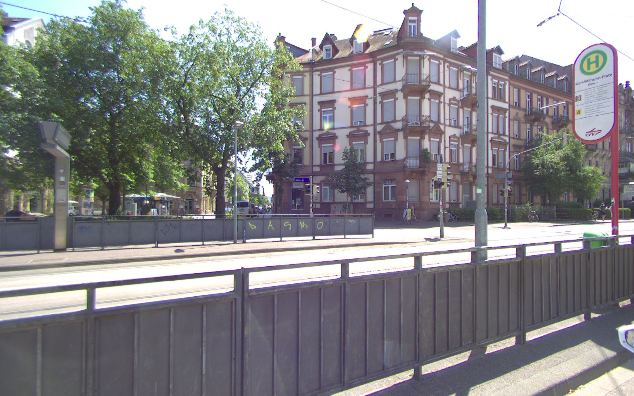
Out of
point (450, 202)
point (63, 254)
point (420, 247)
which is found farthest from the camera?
point (450, 202)

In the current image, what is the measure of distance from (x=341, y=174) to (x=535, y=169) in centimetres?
2121

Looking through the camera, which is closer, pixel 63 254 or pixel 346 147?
pixel 63 254

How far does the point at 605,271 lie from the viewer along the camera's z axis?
4238mm

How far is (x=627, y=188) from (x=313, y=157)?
43.4m

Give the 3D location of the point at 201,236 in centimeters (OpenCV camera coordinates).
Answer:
(-400, 117, 1105)

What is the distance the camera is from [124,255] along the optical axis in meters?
8.33

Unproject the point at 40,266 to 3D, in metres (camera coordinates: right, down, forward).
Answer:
(-6.35, 1.45, 7.39)

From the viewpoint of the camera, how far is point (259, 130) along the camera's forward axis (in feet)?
62.8

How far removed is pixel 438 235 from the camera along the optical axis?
14.3 meters

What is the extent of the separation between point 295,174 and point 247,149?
14.9 metres

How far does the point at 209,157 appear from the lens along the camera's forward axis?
70.2 feet

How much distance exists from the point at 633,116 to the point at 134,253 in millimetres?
76645

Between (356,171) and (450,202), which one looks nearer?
(356,171)

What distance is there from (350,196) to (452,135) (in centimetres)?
1170

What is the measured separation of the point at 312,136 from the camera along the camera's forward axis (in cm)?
3434

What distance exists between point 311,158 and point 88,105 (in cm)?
2116

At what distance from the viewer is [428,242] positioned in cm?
1247

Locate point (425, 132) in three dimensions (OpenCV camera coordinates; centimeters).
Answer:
(996, -609, 3048)

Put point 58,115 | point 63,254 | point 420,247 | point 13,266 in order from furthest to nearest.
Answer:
point 58,115
point 420,247
point 63,254
point 13,266

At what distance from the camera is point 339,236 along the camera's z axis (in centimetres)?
1290

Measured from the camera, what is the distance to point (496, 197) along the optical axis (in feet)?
118

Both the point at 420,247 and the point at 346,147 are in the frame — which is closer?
the point at 420,247
